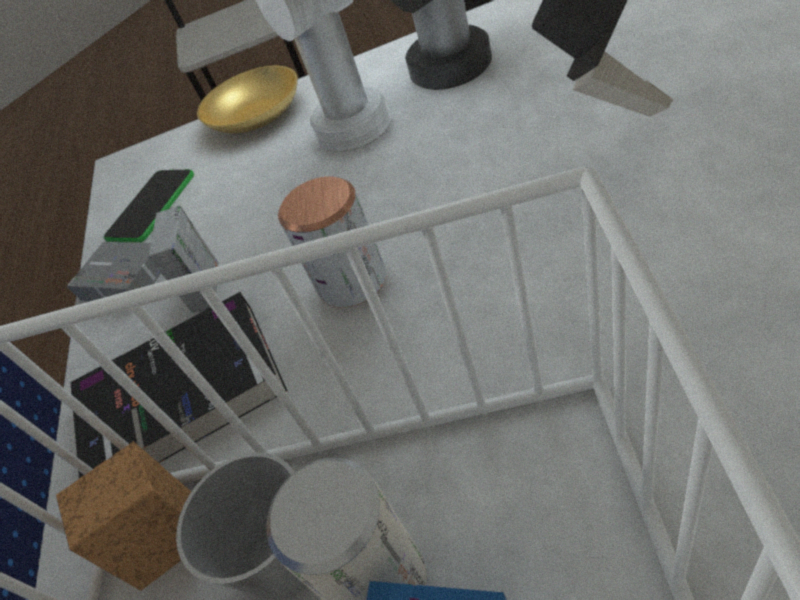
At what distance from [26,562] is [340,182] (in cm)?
88.1

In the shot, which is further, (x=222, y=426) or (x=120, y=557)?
(x=222, y=426)

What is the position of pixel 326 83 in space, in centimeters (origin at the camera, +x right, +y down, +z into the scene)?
(-8.9, -26.2, 75.0)

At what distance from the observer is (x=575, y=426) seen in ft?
1.529

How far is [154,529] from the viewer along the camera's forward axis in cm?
44.3

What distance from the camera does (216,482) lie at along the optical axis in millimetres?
433

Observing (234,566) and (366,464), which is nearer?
(234,566)

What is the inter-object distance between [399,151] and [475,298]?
0.901 ft

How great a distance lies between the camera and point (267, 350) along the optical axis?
0.599 meters

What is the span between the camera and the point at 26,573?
0.992 metres

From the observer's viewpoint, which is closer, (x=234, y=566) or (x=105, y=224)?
(x=234, y=566)

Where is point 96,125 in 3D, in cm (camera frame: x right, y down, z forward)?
(-158.7, -91.2, 324.3)

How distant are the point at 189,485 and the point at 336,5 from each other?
1.735ft

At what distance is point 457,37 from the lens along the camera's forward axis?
81.2 centimetres

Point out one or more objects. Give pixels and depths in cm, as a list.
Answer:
- phone [148, 205]: 82.4 cm
- box [180, 252]: 61.5 cm

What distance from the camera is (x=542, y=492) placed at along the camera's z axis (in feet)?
1.442

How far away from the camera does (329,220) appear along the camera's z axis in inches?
20.99

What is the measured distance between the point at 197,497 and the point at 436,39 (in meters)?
0.640
